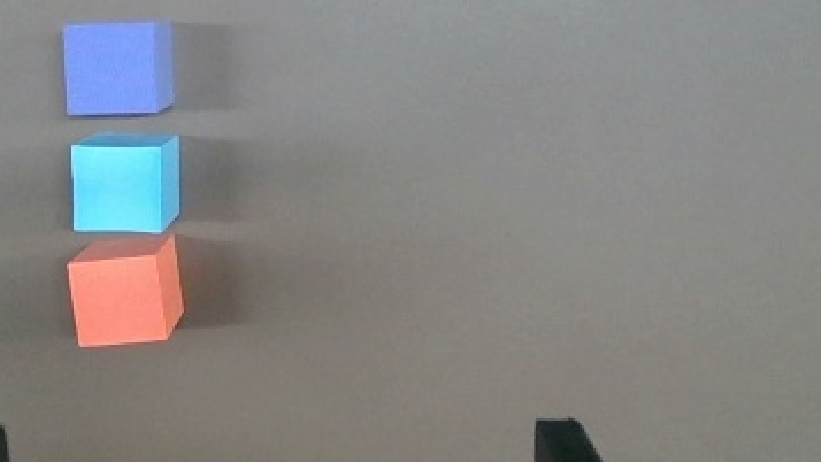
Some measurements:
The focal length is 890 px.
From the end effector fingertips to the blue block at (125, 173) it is 44.6 cm.
